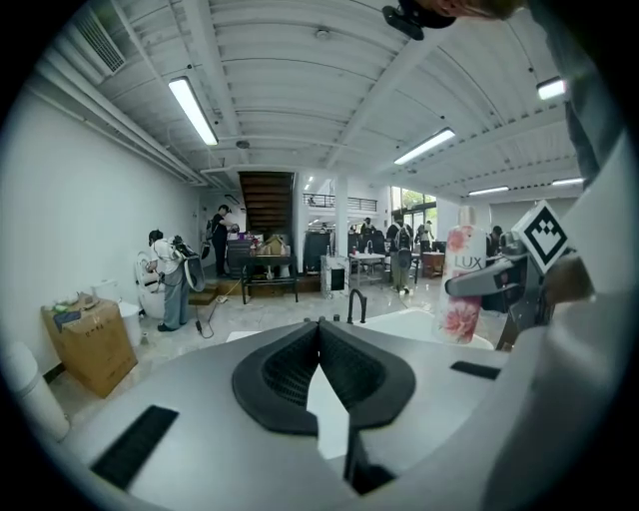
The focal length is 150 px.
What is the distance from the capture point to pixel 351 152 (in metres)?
2.57

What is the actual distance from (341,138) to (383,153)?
3.353 ft

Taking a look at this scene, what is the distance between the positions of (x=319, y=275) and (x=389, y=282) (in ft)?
6.06

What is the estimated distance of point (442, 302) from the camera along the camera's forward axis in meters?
0.20

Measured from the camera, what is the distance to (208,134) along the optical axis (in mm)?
1348

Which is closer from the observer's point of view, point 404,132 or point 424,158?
point 404,132

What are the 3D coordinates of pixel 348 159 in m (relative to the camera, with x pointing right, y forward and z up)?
(0.625, 2.837, 1.958)

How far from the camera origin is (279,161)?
266.8 centimetres

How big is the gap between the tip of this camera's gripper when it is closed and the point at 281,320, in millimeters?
2179

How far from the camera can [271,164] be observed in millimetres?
2649

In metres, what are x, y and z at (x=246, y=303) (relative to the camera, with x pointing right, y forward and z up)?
(-1.270, 2.398, -0.900)

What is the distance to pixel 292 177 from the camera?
3.33 m

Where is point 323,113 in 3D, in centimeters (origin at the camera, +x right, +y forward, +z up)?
(6.5, 158.5, 185.9)

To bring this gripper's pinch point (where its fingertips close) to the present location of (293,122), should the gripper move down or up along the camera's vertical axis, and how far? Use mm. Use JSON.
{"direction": "up", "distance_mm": 1910}

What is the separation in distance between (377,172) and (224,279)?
13.967 ft

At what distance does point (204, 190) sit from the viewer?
3.33 m

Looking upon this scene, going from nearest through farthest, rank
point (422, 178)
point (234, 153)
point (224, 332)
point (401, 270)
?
point (224, 332)
point (234, 153)
point (401, 270)
point (422, 178)

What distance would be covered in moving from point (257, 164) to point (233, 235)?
153.3 centimetres

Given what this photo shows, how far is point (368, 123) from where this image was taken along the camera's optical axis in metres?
1.73

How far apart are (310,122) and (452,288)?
2.50 metres

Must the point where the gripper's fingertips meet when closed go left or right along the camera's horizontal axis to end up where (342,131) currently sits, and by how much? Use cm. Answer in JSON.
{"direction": "right", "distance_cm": 36.0}

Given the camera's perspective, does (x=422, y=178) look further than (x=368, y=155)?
Yes

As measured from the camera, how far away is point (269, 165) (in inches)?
103.58

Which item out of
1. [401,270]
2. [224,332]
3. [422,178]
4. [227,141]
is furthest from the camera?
[422,178]

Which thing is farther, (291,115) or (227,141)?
(227,141)

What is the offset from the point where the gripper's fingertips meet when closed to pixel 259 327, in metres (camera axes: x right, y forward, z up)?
(-0.797, 1.674, -0.942)

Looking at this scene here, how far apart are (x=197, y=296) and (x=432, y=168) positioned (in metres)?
5.71
